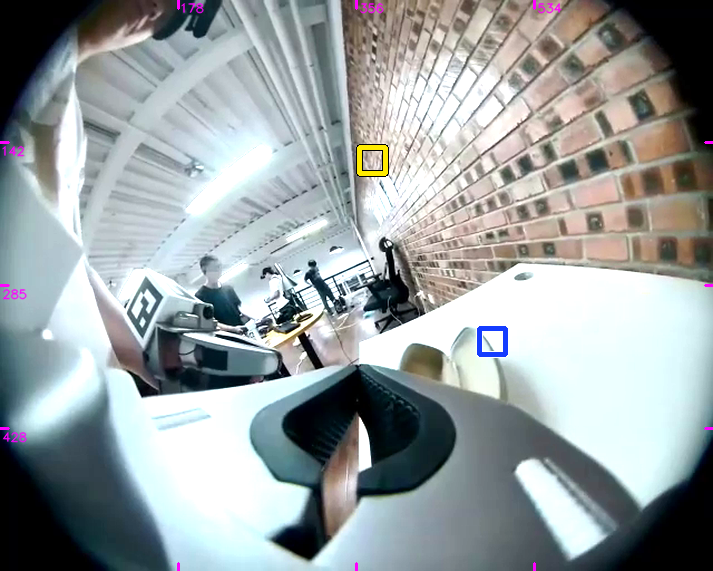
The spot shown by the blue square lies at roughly 24.5 centimeters from the camera.
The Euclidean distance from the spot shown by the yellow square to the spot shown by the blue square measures 168.8 centimeters.
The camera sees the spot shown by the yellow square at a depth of 137.2 centimeters.
